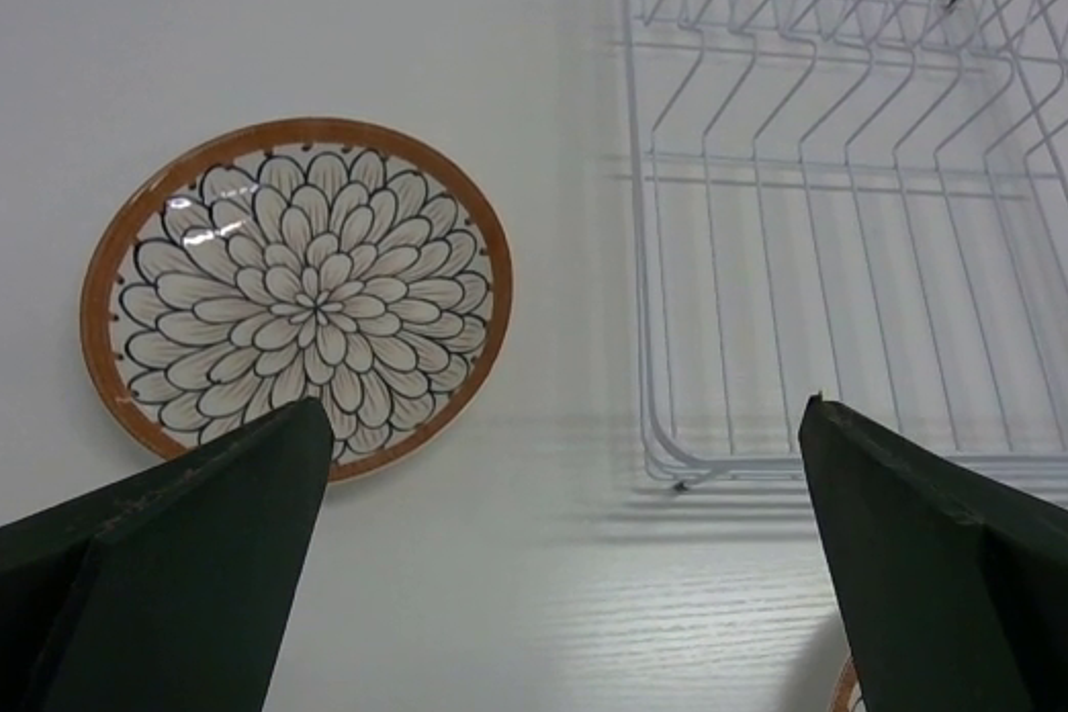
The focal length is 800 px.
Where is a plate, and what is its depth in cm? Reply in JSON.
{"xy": [324, 258], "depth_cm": 43.0}
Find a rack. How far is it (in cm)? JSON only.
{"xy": [913, 211], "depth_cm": 50.4}
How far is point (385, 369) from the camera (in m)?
0.405
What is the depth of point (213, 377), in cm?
39.0
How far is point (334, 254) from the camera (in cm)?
43.2
